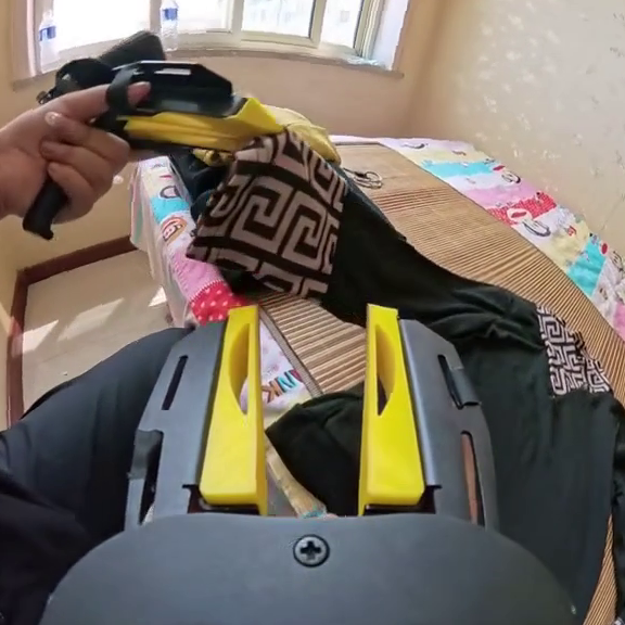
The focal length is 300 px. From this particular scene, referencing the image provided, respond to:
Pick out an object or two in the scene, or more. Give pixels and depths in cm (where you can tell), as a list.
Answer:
- black garment (526, 426): 37.7 cm
- striped mat (441, 242): 67.5 cm
- patterned cuff (279, 215)

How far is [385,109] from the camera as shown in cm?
154.8

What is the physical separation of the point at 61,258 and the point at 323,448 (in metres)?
1.67

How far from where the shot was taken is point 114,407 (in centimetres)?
30.5

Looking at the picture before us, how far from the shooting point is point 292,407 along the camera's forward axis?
13.88 inches

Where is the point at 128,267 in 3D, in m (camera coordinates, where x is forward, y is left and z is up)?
(1.375, 0.933, 0.229)

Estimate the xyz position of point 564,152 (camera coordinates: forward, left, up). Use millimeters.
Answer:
(1057, -1230, 779)

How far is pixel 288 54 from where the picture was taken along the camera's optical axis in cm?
109.6

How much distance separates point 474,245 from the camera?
2.290 ft

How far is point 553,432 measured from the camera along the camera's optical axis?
374 mm

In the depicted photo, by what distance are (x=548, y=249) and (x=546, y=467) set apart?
2.502 feet

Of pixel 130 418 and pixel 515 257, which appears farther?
pixel 515 257

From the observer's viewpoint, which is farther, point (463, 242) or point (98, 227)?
point (98, 227)

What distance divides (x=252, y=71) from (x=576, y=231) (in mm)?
1579

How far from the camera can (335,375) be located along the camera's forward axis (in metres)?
0.39

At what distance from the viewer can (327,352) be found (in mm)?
412

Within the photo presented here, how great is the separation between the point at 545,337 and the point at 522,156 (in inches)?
52.09

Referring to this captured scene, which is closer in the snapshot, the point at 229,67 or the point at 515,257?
the point at 515,257
